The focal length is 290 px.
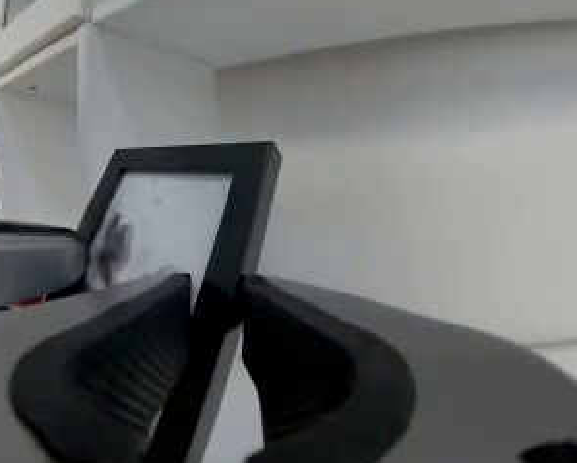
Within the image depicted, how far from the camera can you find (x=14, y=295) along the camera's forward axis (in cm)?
9.2

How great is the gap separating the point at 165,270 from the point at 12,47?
0.37 meters

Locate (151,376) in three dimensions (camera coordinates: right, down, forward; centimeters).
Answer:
(-4.3, 5.2, 9.5)

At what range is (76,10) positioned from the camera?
0.536 ft

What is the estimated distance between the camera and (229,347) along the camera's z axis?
0.405 feet

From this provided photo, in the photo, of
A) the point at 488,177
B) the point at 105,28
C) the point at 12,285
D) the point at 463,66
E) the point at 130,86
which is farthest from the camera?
the point at 488,177

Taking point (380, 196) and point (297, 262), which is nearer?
point (380, 196)

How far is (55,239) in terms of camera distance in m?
0.11

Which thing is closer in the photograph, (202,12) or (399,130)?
(202,12)

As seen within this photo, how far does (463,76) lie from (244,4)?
1.019ft

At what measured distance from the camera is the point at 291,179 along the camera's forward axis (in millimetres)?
471

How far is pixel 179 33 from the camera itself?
240 mm

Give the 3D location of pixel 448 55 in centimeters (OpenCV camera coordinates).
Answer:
(23.0, -21.8, 33.8)

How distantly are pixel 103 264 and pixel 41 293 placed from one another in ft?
0.12

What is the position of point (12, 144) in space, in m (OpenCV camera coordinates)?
(-0.419, -0.106, 0.311)

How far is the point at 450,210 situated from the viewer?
403 mm

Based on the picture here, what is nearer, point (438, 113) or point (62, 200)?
point (438, 113)

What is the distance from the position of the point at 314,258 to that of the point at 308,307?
1.317ft

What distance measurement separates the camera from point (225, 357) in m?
0.12

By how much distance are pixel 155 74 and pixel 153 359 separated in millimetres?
297

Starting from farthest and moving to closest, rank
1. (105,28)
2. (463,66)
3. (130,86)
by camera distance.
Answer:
(463,66), (130,86), (105,28)

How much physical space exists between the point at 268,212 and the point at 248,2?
19.5 cm

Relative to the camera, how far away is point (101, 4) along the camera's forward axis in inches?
7.09
